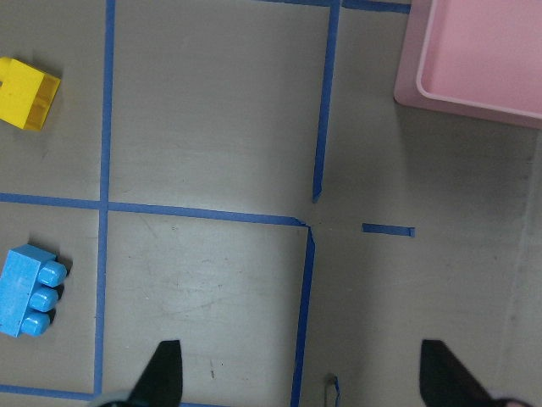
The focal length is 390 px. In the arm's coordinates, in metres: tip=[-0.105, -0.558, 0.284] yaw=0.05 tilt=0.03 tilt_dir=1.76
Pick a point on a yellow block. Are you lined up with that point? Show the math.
Yellow block: pixel (27, 88)
Where the gripper would land: (287, 234)
Error right in the image ≈ -0.268 m
Error up in the image ≈ 0.164 m
Image right, in the arm's axes = (cos(yaw), sin(yaw)) = (cos(0.05), sin(0.05)) = (0.999, 0.050)
Image up, in the arm's axes = (-sin(yaw), cos(yaw)) = (-0.050, 0.999)
Move = error right · image right + error up · image up = -0.268 · (0.999, 0.050) + 0.164 · (-0.050, 0.999) = (-0.276, 0.150) m
Target = tip + move = (-0.105, -0.558) + (-0.276, 0.150) = (-0.381, -0.408) m
Distance to move = √((-0.276)² + 0.150²) = 0.314 m
Lined up (within 0.02 m)? 0.314 ≥ 0.02, so no
